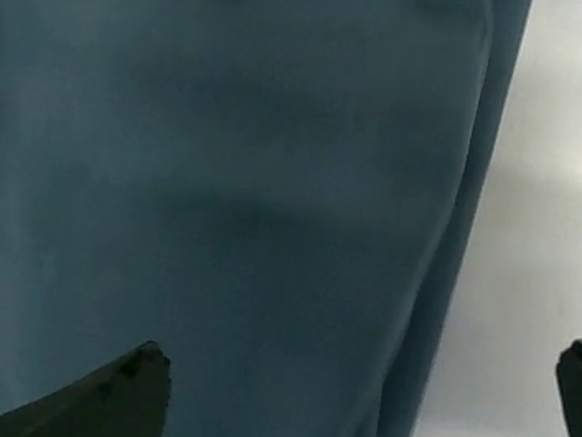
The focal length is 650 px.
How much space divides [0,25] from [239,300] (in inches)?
5.53

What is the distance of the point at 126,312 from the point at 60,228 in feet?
0.135

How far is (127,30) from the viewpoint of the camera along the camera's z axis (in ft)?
0.815

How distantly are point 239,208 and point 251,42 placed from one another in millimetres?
58

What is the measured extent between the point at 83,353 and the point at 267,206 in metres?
0.095

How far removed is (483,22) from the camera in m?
0.206

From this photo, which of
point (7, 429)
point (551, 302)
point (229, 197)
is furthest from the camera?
point (229, 197)

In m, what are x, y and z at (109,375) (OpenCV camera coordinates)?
(-0.033, 0.029, 0.123)

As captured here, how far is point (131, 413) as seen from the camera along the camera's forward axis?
127 mm

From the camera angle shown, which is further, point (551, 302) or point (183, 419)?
point (183, 419)

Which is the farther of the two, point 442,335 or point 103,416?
point 442,335

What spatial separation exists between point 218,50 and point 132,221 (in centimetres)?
7.0

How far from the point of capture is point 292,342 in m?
0.234

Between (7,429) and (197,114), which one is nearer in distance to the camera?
(7,429)

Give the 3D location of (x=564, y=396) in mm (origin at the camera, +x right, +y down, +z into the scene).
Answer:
(62, 40, 138)

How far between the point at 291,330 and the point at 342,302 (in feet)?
0.071

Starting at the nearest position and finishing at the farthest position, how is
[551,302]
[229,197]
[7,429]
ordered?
[7,429], [551,302], [229,197]

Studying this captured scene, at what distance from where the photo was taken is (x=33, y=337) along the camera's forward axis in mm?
268

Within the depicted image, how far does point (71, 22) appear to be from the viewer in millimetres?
256

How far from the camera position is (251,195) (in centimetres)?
23.6

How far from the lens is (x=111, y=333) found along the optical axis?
25.5 cm

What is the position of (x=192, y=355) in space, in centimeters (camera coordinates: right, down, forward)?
(-3.7, 5.1, 24.6)

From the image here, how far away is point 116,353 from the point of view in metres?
0.255
